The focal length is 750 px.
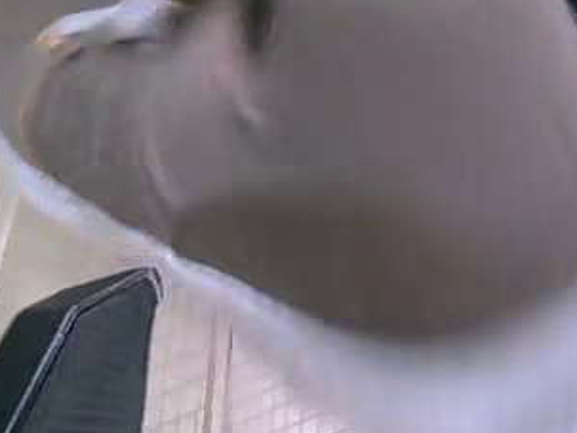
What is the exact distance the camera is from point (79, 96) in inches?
7.19

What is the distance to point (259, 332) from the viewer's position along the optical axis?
0.448 ft

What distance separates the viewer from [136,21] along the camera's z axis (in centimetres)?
18.5

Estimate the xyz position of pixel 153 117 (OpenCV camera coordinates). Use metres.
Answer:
(-0.027, -0.020, 0.156)

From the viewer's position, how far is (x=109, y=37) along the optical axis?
0.189 m

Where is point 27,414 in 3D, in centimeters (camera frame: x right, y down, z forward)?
(-2.3, 1.8, 6.9)

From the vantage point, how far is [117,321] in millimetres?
92

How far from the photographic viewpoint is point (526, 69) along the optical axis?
0.128m

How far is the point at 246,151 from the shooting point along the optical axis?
135 mm

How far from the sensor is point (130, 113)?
16.2 centimetres

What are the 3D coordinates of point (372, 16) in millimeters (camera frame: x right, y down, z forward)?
(16, -36, 137)

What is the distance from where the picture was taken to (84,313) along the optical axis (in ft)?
0.273
